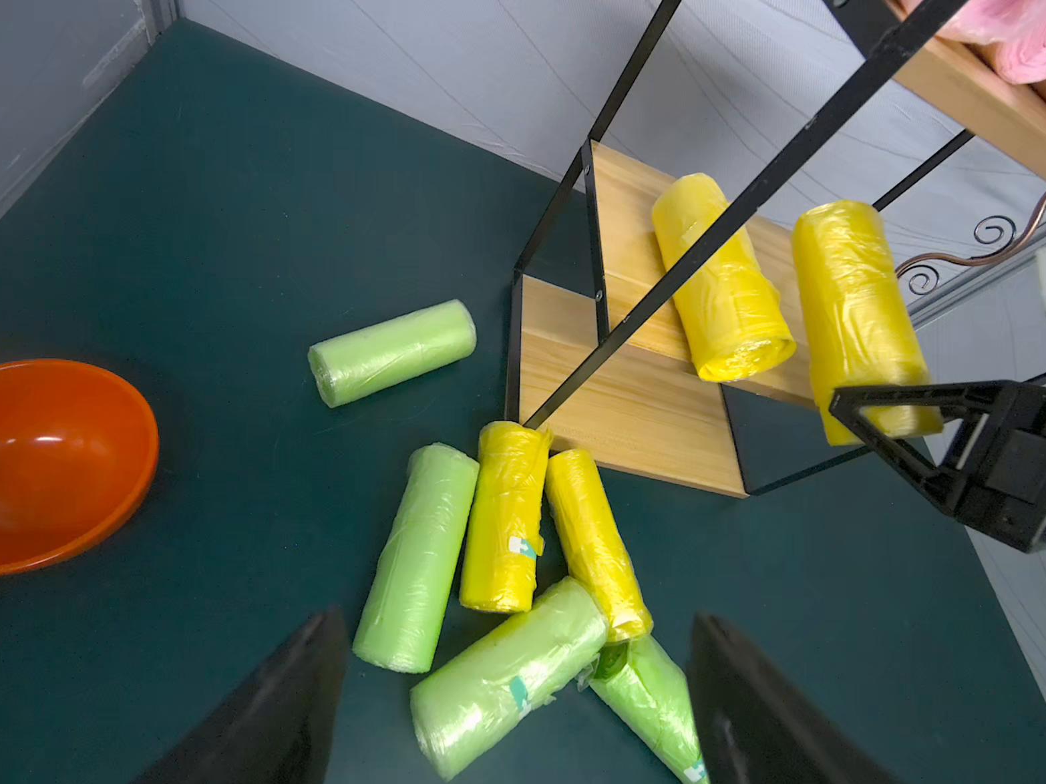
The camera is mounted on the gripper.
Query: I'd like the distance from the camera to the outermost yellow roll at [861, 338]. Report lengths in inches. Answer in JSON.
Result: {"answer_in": 10.4}
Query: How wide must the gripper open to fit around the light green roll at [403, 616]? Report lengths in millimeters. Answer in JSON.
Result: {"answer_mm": 50}
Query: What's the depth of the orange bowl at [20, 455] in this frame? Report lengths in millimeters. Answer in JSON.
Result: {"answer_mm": 262}
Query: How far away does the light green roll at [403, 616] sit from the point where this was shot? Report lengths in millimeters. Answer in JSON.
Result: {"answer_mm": 286}
